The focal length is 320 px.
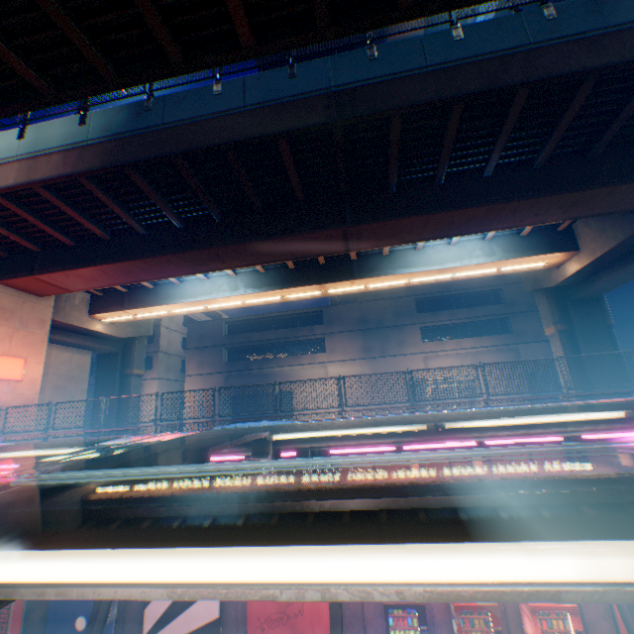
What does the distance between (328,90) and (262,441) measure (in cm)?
1019

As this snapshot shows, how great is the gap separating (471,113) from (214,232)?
32.8ft

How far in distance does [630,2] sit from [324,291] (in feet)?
48.6

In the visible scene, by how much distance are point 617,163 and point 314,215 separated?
1085cm

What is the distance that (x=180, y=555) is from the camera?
0.89 metres

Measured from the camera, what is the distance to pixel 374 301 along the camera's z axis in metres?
33.4

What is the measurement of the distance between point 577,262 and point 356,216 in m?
12.3

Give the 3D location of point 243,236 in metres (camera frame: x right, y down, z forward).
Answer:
(-3.01, -3.29, 12.91)

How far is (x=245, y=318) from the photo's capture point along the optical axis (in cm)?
3534

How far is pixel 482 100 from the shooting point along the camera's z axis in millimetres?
9344

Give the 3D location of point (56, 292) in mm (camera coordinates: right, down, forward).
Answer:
(-13151, -1227, 16031)

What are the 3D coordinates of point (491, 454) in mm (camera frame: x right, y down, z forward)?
(5554, 4359, 10070)

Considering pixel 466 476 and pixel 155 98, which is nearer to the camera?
pixel 466 476

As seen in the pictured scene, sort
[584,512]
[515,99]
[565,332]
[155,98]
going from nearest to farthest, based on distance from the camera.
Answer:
1. [584,512]
2. [515,99]
3. [155,98]
4. [565,332]

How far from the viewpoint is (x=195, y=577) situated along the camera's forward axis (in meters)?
0.86

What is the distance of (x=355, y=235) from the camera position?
12805mm

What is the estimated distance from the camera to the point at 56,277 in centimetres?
1446

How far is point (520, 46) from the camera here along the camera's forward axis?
894 cm

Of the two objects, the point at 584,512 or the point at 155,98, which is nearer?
the point at 584,512

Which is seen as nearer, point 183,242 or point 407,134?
point 407,134

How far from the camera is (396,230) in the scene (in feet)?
41.6

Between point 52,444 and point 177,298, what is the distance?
1458cm

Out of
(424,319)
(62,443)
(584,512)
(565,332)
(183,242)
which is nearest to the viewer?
(584,512)
